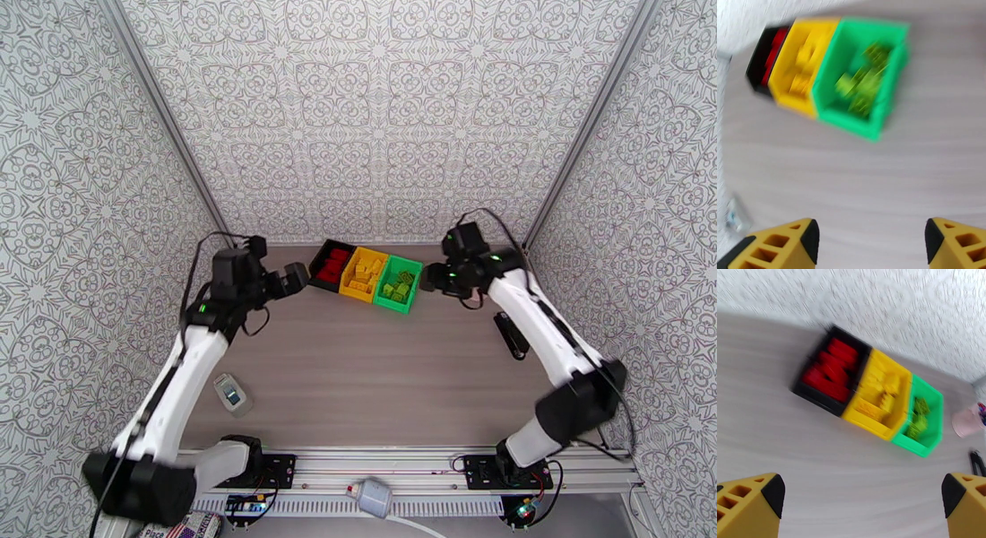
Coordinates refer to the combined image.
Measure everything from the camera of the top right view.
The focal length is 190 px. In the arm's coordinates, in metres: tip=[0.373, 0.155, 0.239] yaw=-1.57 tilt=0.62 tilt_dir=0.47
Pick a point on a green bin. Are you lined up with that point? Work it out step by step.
Green bin: at (845, 119)
Where the gripper would land if lowered vertically: (918, 174)
Error right in the picture ≈ -0.107 m
Error up in the picture ≈ 0.091 m
Picture right, in the arm's axes = (cos(yaw), sin(yaw)) = (cos(-1.57), sin(-1.57)) = (0.001, -1.000)
Picture up, in the arm's axes = (-sin(yaw), cos(yaw)) = (1.000, 0.001)
Move = error right · picture right + error up · picture up = -0.107 · (0.001, -1.000) + 0.091 · (1.000, 0.001) = (0.091, 0.107) m
Target = tip + move = (0.373, 0.155) + (0.091, 0.107) = (0.464, 0.262) m
Distance to move = √(0.091² + 0.107²) = 0.140 m
Lined up (within 0.02 m)? 0.140 ≥ 0.02, so no
